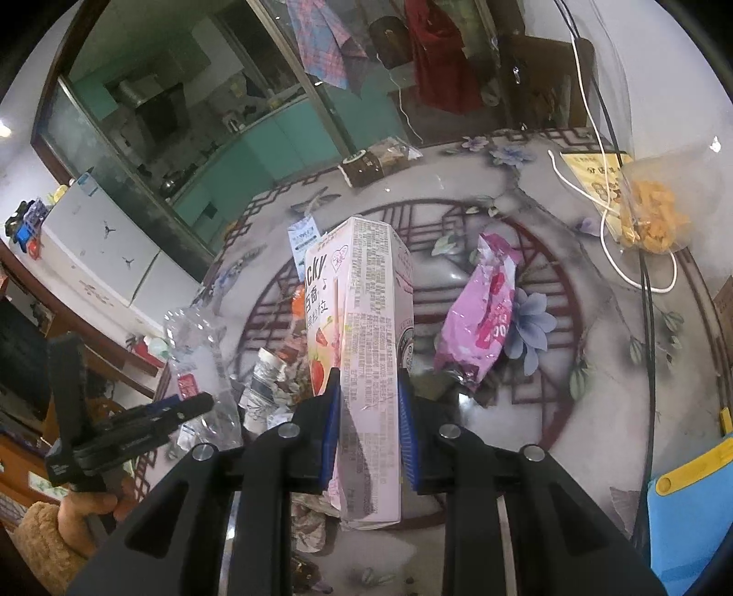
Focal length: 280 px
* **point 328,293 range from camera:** 14.1 centimetres
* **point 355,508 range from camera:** 8.7 centimetres
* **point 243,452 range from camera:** 6.9 centimetres
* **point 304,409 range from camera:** 9.0 centimetres
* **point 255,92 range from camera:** 222.4 centimetres
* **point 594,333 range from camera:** 20.2 centimetres
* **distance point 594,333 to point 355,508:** 25.4 centimetres
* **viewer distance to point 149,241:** 142.4 centimetres
